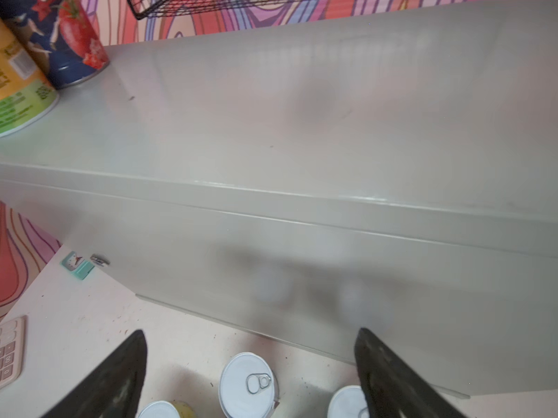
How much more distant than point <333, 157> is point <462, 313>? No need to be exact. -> Around 0.04 metres
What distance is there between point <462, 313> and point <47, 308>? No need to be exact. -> Around 0.68 metres
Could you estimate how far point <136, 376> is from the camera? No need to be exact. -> Around 0.08 metres
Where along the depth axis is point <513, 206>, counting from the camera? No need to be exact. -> Around 0.10 metres
